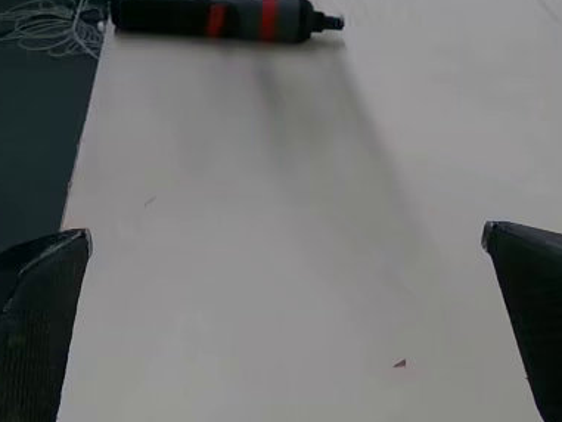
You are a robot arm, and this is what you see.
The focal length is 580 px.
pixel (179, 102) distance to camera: 37 cm
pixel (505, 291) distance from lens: 10 cm
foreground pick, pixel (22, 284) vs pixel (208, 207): pixel (22, 284)
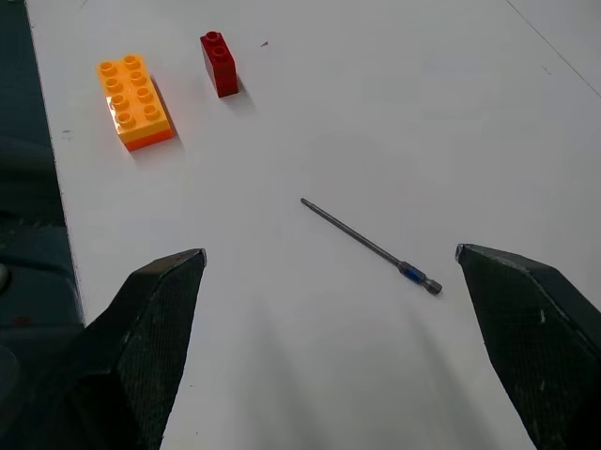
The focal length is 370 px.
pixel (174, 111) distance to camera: 26 cm
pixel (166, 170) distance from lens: 24 cm
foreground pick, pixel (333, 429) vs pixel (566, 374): pixel (566, 374)
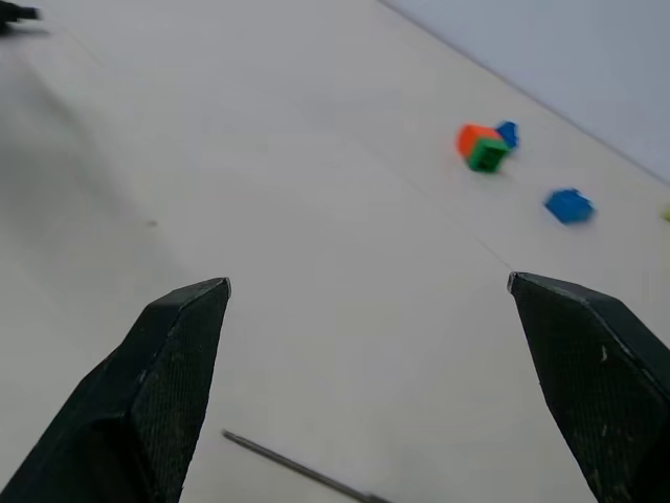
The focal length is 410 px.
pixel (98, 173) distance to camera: 28 cm
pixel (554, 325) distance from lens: 8 cm
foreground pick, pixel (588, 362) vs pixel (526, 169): pixel (588, 362)
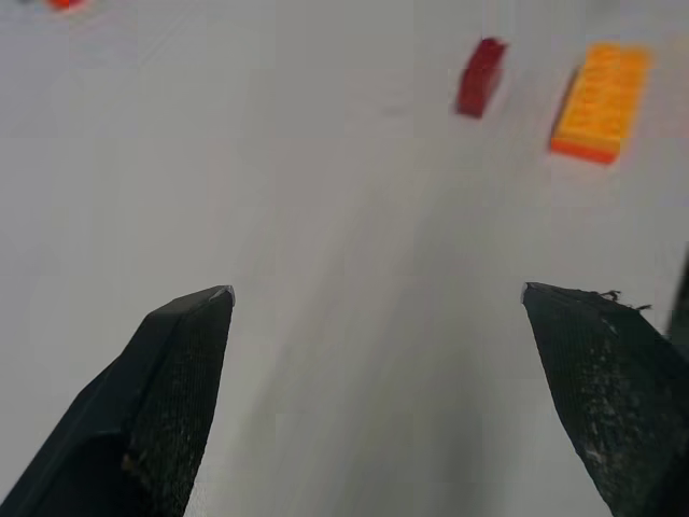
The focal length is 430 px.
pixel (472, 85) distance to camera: 24 cm
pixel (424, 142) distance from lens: 24 cm
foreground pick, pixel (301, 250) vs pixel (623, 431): pixel (623, 431)
